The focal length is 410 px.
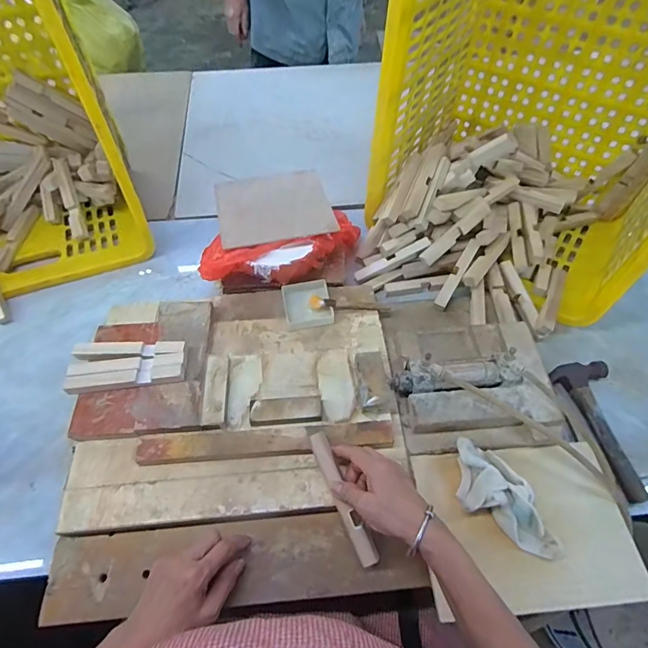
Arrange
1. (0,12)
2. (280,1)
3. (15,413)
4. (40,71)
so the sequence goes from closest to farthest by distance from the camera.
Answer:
(15,413)
(0,12)
(40,71)
(280,1)

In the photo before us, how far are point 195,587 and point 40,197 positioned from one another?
740mm

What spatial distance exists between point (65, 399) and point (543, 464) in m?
0.660

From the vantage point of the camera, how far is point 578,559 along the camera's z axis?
46.2 cm

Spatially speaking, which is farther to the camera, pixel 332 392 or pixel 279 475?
pixel 332 392

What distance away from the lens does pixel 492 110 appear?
790 millimetres

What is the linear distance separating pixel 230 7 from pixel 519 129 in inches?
35.43

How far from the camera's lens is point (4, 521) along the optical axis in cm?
51.9

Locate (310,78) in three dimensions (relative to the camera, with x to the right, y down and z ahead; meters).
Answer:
(-0.039, -0.711, 1.193)

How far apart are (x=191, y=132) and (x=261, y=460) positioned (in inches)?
32.54

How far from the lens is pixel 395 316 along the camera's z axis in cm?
66.6

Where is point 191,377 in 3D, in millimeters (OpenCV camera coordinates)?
(-178, 72, 556)

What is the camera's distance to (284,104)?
1.076 metres

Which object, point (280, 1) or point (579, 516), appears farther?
point (280, 1)

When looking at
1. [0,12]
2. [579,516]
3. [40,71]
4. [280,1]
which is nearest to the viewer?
[579,516]

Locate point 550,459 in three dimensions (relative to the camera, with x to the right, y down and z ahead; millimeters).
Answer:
(292, 174, 532)

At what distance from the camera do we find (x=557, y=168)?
2.590 feet

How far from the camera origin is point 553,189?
2.471 feet

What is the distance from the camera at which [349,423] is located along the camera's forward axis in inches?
20.41

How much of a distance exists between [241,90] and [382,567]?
1.134 metres

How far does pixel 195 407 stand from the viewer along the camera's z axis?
53.3 cm

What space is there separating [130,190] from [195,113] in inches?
19.44

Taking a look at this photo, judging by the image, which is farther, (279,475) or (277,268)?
(277,268)
